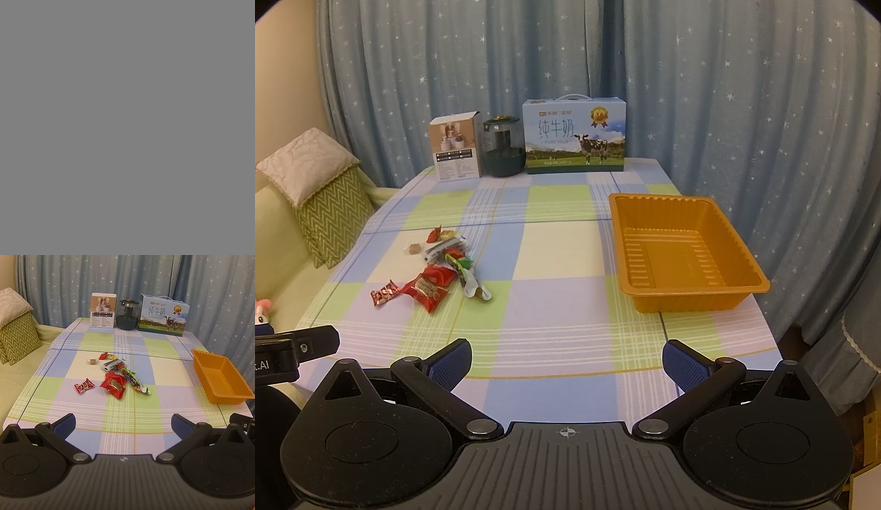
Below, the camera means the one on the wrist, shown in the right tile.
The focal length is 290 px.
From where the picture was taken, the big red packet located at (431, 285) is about 0.415 meters away.
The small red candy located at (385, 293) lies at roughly 0.422 meters from the camera.
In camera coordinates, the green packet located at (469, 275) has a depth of 0.430 meters.
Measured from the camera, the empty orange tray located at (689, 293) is 0.336 meters away.
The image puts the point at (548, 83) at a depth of 0.904 meters.
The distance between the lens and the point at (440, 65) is 0.885 meters.
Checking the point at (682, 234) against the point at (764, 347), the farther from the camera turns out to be the point at (682, 234).
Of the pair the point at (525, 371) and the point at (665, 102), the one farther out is the point at (665, 102).
